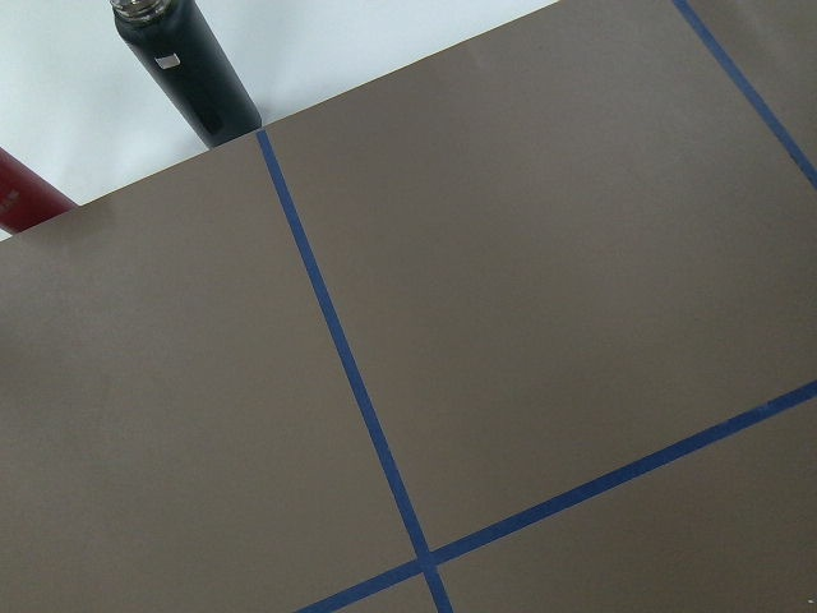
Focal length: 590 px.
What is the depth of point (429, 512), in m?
0.435
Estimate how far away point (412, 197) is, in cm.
51.2
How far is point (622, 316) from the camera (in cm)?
46.0
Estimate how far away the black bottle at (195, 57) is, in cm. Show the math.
Actual span ≈ 6.4 cm
Edges: (156, 80), (217, 45)
Span in pixels = √((217 − 156)² + (80 − 45)²) = 70 px
Depth = focal length × actual span ÷ span in pixels = 590 × 6.4 ÷ 70 = 53.9 cm
